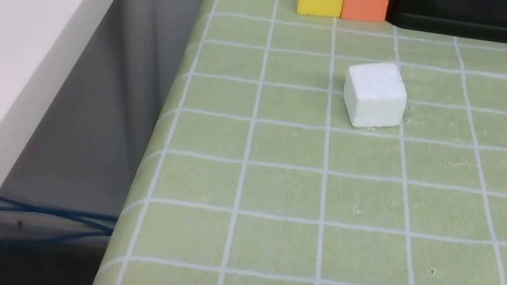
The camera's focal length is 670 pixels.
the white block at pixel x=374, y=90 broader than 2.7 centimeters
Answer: Yep
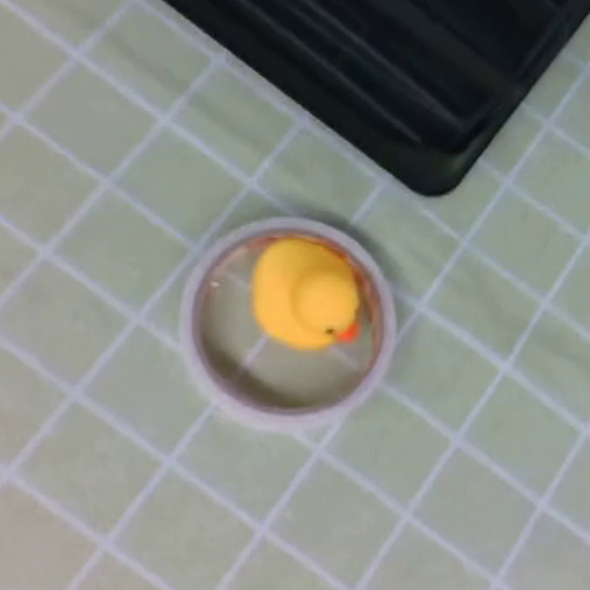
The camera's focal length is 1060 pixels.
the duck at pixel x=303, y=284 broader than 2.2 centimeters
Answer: Yep
